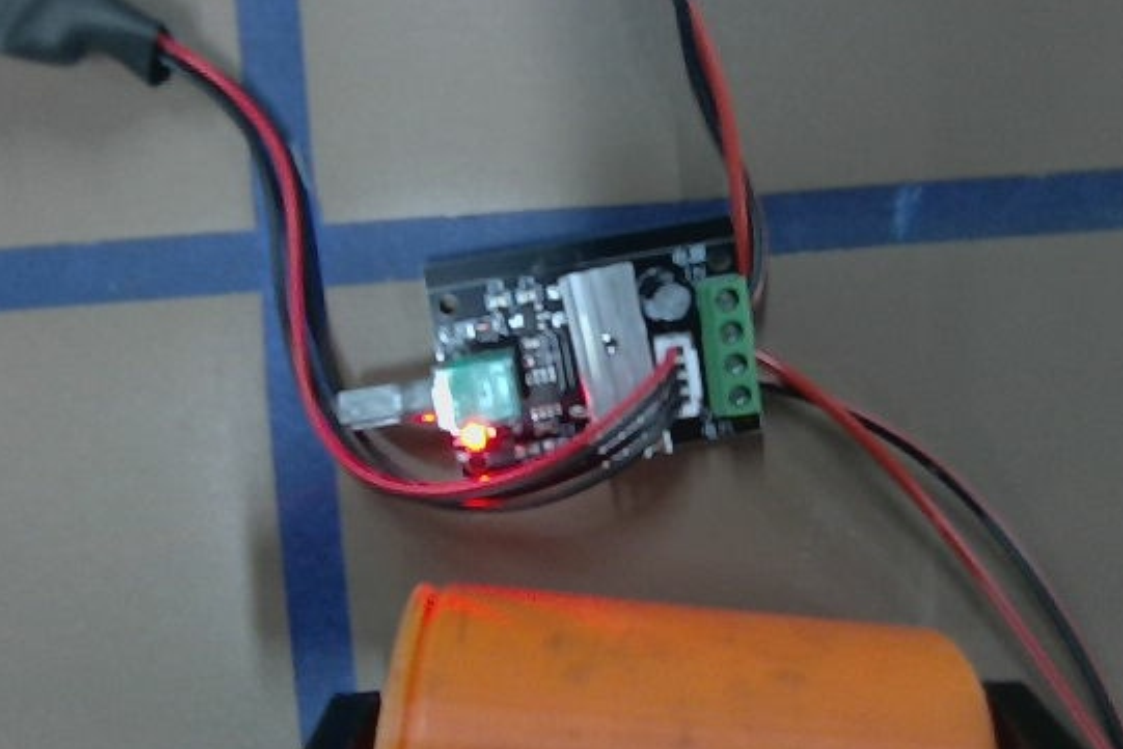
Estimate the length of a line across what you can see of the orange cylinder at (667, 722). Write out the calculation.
Actual size ≈ 7.2 cm
Endpoints: (378, 722), (993, 722)
Size in the image = 993 - 378 = 615 px
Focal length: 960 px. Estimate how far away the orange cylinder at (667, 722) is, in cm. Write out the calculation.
Distance = focal length × actual size / size in the image = 960 × 7.2 / 615 = 11.2 cm
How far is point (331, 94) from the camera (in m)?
0.155
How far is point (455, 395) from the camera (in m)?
0.145
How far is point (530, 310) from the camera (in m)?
0.153
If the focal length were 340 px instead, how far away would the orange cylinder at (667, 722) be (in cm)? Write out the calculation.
Distance = focal length × actual size / size in the image = 340 × 7.2 / 615 = 4.0 cm
